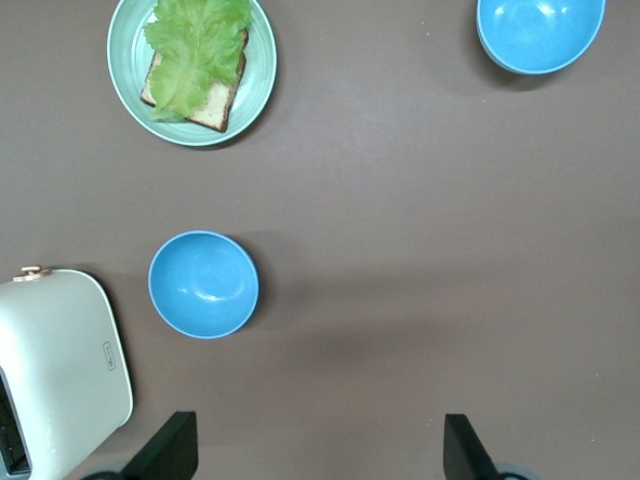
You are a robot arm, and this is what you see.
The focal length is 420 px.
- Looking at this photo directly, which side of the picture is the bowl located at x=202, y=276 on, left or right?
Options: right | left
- left
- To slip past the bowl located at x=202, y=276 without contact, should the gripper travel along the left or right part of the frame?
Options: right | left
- right
